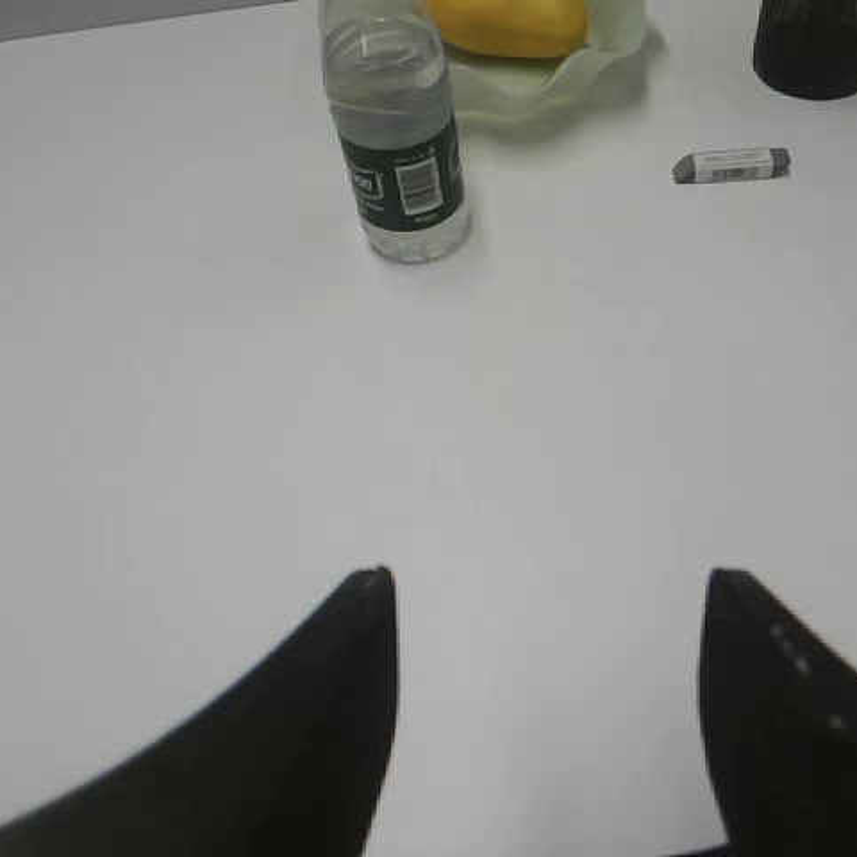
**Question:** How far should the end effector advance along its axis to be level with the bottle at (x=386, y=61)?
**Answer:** The bottle at (x=386, y=61) is 13.0 in ahead.

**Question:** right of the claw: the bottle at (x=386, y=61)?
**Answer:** No.

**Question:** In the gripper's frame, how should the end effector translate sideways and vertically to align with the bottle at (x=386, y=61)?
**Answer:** Move 2.7 in left and 2.9 in up.

